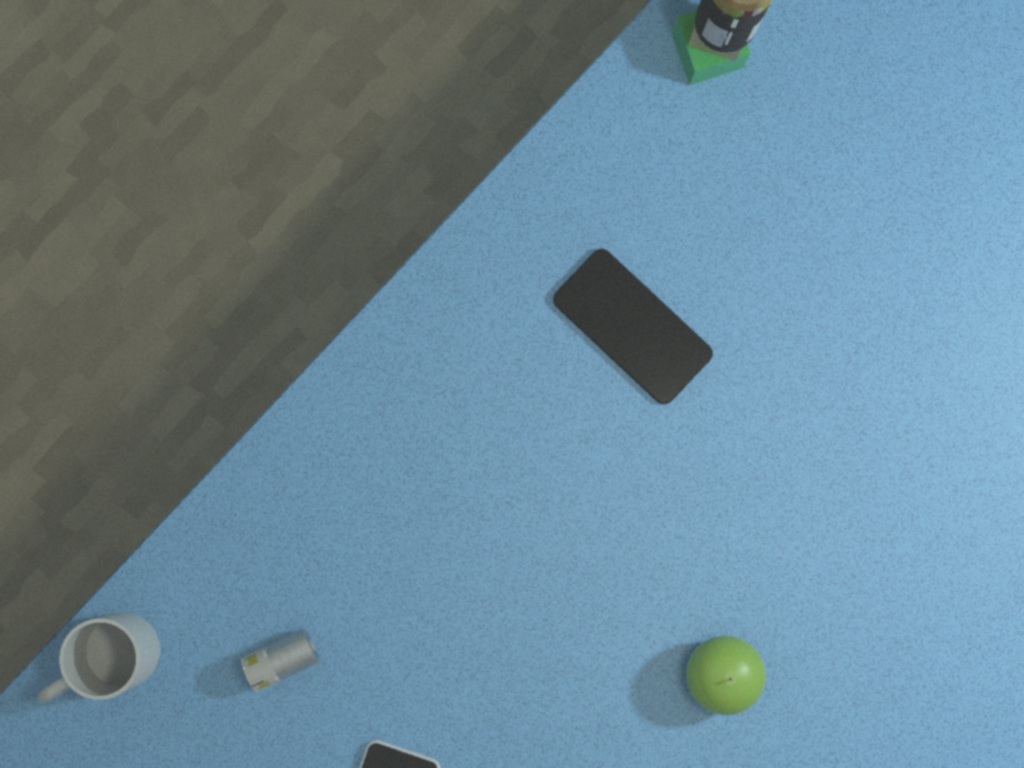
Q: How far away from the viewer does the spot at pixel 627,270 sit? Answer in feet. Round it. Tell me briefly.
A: 5 ft or so.
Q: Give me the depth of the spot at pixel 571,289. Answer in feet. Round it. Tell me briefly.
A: Approximately 5 ft.
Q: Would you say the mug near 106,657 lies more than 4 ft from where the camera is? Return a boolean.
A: true
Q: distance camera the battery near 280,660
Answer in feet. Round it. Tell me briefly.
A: Roughly 5 ft.
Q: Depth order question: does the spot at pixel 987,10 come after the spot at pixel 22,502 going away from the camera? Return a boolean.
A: false
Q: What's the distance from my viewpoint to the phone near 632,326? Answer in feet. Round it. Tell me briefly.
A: Maybe 5 ft.
